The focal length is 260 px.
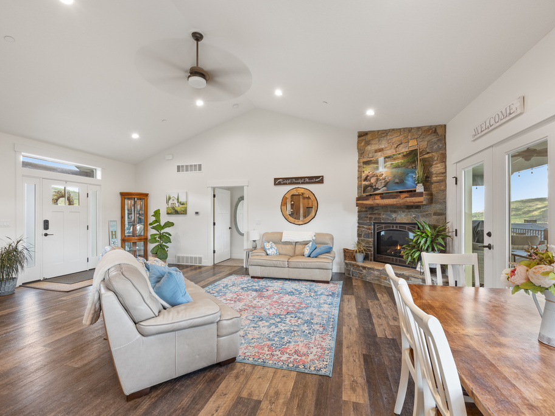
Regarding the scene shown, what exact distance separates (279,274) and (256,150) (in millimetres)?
2952

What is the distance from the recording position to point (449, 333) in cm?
116

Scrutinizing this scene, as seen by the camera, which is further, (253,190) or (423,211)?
(253,190)

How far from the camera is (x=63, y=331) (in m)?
2.88

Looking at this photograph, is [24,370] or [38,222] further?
[38,222]

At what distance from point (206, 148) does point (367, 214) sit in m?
4.10

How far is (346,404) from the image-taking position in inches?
68.3

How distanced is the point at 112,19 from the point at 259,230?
4410 millimetres

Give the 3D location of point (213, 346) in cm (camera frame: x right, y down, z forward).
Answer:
(-51, 112, 213)

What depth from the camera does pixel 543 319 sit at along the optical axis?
1.05 m

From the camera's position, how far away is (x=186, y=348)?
2.03 m

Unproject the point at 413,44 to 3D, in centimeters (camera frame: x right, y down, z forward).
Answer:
(138, -166, 264)

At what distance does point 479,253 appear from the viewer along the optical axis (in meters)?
3.29

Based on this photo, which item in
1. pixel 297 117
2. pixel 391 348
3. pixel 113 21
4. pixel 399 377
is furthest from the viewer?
pixel 297 117

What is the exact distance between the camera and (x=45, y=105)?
4074 mm

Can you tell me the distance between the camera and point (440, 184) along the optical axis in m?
4.36

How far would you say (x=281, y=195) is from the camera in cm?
610

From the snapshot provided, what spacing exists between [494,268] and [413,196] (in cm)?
171

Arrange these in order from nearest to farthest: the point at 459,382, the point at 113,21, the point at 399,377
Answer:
the point at 459,382 → the point at 399,377 → the point at 113,21

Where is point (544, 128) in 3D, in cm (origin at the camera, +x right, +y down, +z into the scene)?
(225, -67, 218)

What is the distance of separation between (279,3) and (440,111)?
113 inches

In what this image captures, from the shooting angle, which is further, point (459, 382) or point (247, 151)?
point (247, 151)

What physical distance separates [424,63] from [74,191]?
21.8 feet
